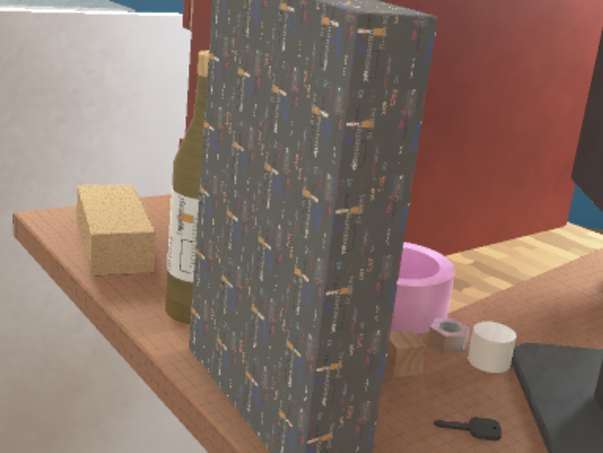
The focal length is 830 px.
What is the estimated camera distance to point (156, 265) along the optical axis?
0.835 meters

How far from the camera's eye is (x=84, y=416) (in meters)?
1.465

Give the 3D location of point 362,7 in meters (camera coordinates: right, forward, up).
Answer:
(0.034, 0.454, 0.122)

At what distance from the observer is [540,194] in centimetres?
100.5

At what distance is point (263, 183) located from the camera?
1.779 feet

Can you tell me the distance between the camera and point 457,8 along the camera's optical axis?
2.635ft

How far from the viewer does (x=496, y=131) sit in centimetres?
90.9

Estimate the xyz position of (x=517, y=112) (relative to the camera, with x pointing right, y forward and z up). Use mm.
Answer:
(245, 919, 130)

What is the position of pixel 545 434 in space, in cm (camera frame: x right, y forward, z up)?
(17.9, 60.5, -15.3)

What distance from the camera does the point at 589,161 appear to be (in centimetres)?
78.7

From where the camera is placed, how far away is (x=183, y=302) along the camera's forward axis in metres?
0.723

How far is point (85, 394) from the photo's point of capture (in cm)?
145.0
